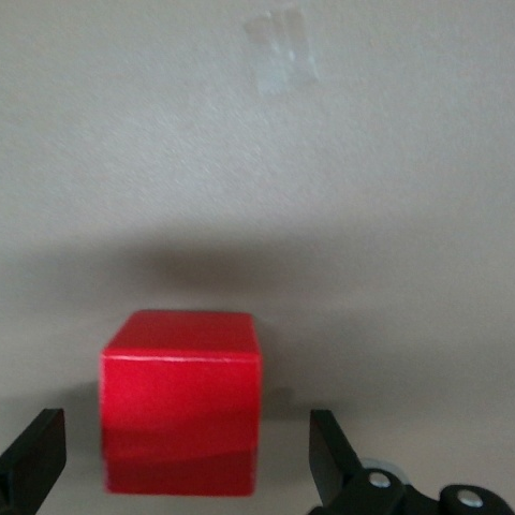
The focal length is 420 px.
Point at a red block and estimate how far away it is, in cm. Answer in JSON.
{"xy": [181, 370], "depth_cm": 12.4}
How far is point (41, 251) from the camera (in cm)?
16.9
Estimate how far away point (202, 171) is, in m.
0.165
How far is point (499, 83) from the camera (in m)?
0.160
